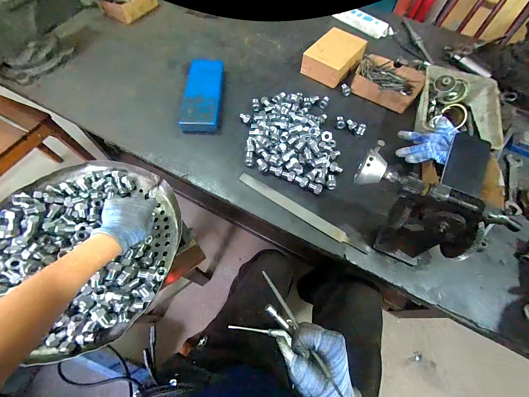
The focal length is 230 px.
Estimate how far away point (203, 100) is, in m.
0.585
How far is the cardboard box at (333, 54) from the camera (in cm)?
66.6
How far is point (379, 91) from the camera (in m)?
0.613
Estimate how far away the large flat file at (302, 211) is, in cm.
46.9
